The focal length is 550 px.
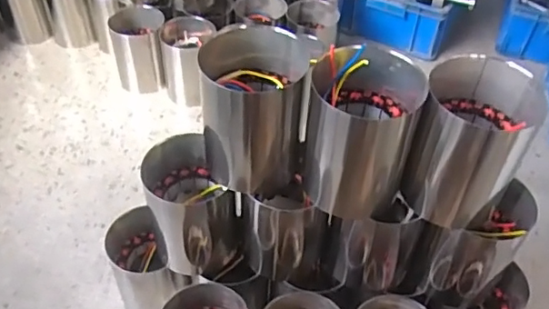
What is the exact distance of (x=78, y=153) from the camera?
112.2 centimetres

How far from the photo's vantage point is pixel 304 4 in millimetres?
1291

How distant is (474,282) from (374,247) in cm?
15.1

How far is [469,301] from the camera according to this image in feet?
2.485

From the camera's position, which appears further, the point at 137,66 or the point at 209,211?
the point at 137,66

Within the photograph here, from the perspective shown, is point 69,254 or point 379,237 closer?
point 379,237

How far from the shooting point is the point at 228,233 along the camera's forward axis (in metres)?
0.757

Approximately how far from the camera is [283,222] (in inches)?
28.18

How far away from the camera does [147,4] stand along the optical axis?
1.229 meters

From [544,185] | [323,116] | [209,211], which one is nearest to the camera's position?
[323,116]

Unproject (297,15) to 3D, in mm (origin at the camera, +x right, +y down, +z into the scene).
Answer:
(55, -327, 1297)

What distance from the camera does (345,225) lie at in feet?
2.332

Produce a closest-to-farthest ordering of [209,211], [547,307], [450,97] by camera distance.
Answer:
[450,97] → [209,211] → [547,307]

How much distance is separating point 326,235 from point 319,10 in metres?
0.699

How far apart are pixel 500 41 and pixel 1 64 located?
4.062 feet

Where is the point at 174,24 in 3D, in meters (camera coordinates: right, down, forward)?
(-0.216, -0.278, 1.182)

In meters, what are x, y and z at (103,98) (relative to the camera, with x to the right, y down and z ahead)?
(-0.396, -0.129, 1.271)

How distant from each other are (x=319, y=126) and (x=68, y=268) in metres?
0.570

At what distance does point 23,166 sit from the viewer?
3.581 ft

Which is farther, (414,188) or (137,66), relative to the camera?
(137,66)

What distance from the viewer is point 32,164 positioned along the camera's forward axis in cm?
109.6

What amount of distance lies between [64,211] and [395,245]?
63.0 centimetres

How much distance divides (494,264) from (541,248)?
0.379 meters
